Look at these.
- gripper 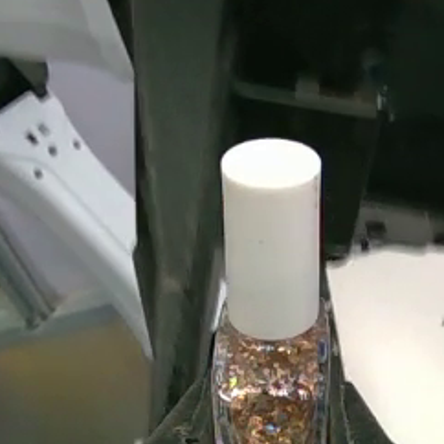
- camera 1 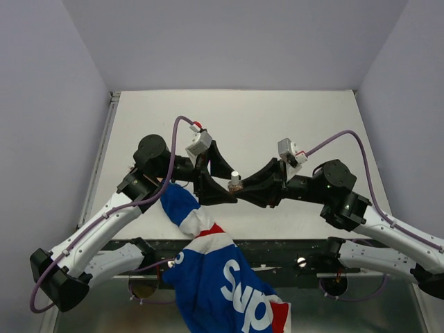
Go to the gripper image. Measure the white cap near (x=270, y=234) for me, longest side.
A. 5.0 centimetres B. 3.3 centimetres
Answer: B.
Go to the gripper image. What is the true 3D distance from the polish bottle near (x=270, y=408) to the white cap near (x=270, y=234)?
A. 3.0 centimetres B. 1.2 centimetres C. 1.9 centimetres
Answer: A.
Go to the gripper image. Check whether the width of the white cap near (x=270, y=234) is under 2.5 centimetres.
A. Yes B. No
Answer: A.
